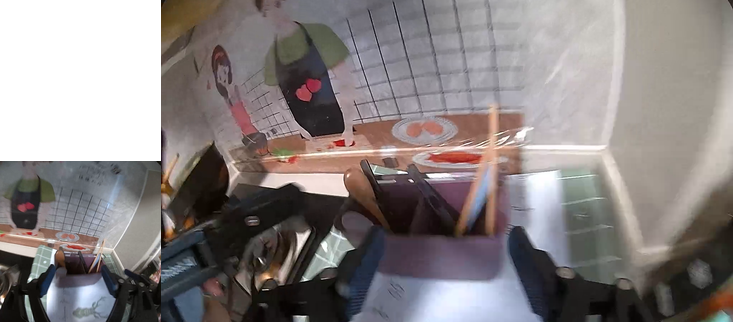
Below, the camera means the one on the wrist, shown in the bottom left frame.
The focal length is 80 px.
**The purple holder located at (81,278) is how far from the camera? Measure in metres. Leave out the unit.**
0.227

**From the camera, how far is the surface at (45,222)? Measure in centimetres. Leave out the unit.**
31.0

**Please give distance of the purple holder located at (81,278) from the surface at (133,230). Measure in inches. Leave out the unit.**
14.1

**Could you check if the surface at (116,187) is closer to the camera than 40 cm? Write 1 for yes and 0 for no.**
1

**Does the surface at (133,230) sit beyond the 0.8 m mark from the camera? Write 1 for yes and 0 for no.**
0

